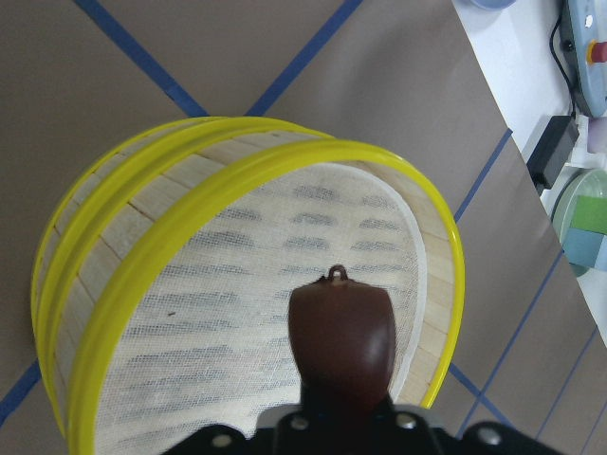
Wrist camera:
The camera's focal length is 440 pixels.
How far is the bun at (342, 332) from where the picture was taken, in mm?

Around 136 millimeters.

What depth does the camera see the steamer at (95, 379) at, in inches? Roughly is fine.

Around 6 inches.

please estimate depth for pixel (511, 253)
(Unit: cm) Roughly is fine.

Around 54 centimeters.

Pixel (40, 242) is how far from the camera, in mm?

Around 240 millimeters.

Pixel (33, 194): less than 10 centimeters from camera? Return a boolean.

False

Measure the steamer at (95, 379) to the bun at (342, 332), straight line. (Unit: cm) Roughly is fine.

Around 9 centimeters.

